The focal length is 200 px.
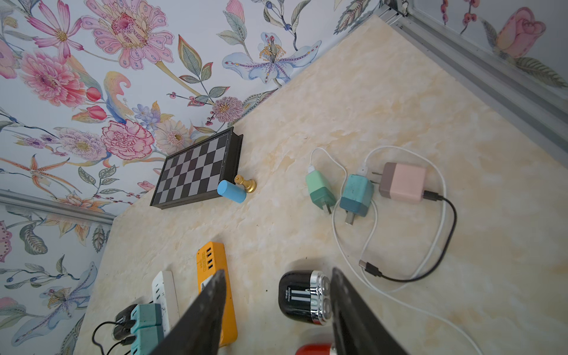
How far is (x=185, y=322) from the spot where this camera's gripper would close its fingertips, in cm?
4.3

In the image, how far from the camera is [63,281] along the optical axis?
0.669 m

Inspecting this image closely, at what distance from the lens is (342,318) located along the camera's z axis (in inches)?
3.25

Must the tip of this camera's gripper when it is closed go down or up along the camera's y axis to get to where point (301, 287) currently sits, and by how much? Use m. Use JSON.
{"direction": "down", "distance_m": 0.093}

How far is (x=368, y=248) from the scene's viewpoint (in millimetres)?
265

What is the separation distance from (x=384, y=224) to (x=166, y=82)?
54.8cm

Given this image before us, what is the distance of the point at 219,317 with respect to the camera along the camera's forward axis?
0.086 meters

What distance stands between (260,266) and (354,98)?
1.104ft

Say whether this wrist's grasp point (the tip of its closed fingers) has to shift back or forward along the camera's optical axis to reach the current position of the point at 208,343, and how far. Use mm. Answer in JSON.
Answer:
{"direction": "back", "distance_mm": 20}

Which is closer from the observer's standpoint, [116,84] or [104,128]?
[116,84]

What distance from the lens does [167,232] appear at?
560 millimetres

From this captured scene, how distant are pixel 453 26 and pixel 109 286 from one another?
1.061 meters

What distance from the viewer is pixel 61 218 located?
72.8 cm

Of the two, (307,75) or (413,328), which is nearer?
(413,328)

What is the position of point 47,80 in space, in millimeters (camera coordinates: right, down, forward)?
(-515, -188, 443)

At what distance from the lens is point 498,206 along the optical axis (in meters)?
0.212

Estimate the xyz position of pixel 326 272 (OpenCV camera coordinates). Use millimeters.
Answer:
(71, 136, 283)

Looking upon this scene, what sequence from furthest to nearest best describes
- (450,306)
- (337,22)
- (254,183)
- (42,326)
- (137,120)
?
(42,326) → (137,120) → (337,22) → (254,183) → (450,306)

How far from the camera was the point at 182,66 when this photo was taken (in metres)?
0.473

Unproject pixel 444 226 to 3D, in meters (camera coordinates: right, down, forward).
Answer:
(0.195, 0.061, 0.230)

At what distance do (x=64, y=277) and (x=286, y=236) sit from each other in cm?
84.5

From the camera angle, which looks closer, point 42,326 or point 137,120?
point 137,120

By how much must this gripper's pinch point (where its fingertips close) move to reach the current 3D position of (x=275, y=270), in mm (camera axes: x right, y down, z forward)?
(-4, 104, 234)

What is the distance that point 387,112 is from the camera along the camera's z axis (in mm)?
326

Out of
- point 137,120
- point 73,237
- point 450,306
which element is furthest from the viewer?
point 73,237

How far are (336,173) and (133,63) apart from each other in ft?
1.630

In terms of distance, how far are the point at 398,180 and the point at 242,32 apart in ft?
1.388
